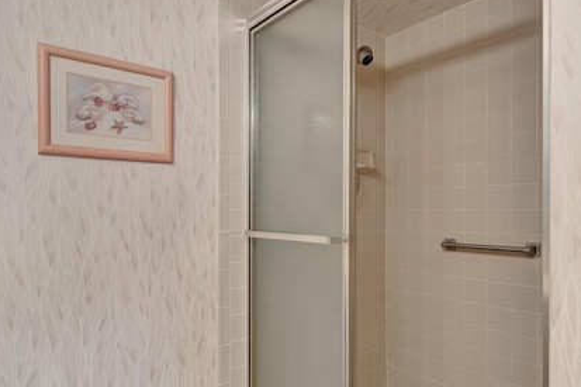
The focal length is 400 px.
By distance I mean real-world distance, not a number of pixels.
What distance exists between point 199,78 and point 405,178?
1.34 meters

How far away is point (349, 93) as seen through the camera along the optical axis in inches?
55.9

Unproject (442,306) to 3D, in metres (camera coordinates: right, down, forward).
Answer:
(0.89, 0.65, 2.20)

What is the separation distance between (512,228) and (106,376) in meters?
1.92

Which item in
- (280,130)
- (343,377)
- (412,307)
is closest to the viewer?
(343,377)

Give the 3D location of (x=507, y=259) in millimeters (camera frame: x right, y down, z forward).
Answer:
(1111, 338, 1912)

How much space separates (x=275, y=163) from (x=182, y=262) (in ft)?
1.94

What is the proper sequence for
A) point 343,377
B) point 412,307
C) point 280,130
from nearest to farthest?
point 343,377 < point 280,130 < point 412,307

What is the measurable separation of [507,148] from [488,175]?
0.16m

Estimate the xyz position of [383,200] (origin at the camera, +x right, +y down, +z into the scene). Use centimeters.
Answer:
(62, 5, 256)

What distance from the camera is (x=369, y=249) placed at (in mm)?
2460

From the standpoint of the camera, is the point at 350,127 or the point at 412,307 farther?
the point at 412,307

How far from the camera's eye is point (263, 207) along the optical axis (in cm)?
187

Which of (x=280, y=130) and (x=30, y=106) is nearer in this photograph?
(x=30, y=106)

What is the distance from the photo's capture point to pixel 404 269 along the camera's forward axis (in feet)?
7.94

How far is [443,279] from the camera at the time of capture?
2.20m

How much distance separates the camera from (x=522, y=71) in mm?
1890

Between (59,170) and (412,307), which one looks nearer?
(59,170)

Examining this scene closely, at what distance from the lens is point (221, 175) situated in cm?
190

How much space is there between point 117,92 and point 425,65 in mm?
1695

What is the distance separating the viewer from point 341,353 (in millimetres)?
1430

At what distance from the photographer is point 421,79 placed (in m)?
2.39

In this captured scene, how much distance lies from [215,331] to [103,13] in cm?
139
